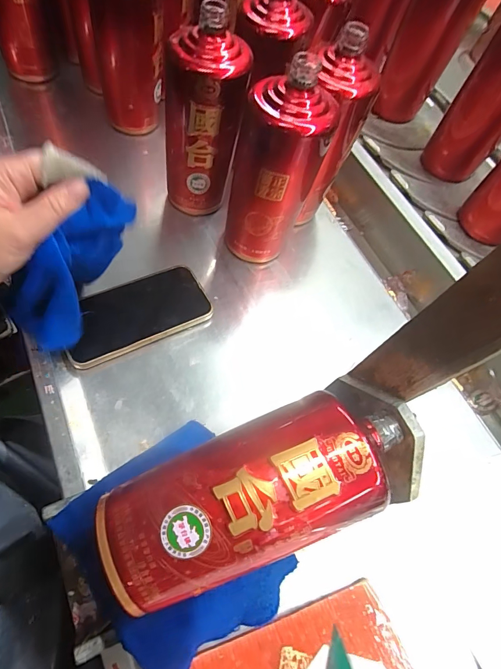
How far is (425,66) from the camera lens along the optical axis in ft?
1.81

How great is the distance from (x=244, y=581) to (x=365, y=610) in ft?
0.39

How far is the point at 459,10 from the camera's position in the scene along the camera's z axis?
19.40 inches

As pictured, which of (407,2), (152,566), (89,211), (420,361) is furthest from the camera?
(407,2)

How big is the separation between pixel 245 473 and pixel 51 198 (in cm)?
23.4

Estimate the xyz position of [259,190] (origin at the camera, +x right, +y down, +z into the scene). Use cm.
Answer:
(0.5, -13.9, 37.1)

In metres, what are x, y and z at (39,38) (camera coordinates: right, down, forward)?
(-0.300, -0.412, 0.509)

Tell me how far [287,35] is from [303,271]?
243 mm

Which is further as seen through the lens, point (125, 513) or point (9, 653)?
point (9, 653)

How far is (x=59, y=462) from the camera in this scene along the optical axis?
0.963 feet

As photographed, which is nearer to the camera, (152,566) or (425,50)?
(152,566)

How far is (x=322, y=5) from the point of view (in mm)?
466

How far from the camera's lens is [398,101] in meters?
0.59

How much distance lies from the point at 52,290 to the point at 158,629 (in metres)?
0.26

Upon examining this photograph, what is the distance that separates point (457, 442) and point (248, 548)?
272 mm

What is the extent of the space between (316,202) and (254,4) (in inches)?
8.36

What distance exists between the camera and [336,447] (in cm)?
20.8

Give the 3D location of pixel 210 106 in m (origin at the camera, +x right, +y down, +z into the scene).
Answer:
(-0.041, -0.216, 0.362)

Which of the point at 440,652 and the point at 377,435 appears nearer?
the point at 377,435

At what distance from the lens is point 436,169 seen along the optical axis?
554mm

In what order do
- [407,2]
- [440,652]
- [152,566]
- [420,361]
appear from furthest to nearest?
[407,2] > [440,652] > [420,361] > [152,566]

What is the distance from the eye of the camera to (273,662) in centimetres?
25.6

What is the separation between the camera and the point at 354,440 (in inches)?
8.22
